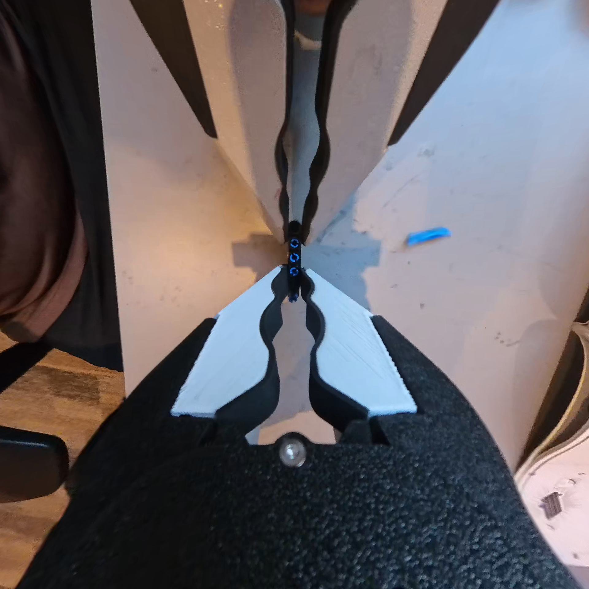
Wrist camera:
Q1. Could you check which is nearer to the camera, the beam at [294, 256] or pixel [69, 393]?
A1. the beam at [294, 256]

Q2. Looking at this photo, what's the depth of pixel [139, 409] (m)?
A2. 0.064 m

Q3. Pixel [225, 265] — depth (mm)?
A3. 166 mm

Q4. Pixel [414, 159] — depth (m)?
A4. 0.142 m

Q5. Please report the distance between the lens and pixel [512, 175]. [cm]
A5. 14.2 cm

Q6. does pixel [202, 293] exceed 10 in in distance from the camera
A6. no

